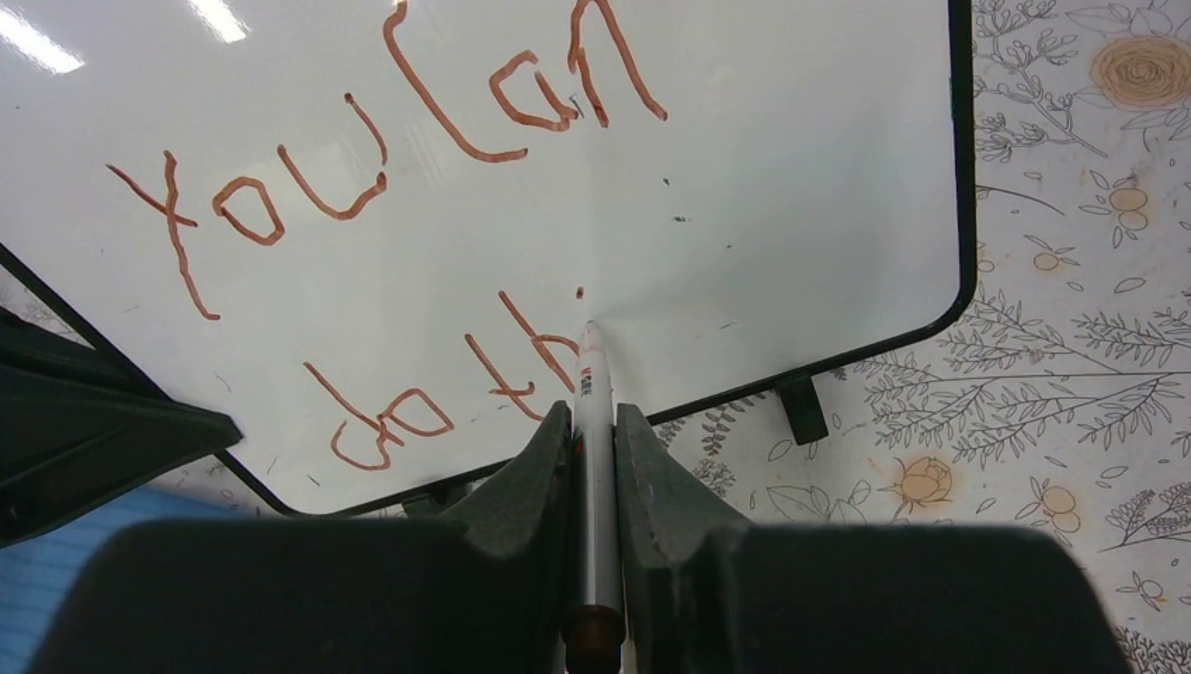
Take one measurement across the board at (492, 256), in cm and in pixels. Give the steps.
Actual size: about 31.8 cm
Edge pixels: (16, 256), (974, 256)
Size in the image = 974 - 16 = 958 px
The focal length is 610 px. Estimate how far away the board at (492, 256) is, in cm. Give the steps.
Depth = focal length * actual size / size in the image = 610 * 31.8 / 958 = 20.2 cm
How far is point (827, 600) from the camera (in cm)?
3.2
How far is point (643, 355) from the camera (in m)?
0.22
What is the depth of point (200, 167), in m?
0.18
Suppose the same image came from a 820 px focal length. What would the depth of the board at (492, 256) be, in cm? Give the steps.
Depth = focal length * actual size / size in the image = 820 * 31.8 / 958 = 27.2 cm
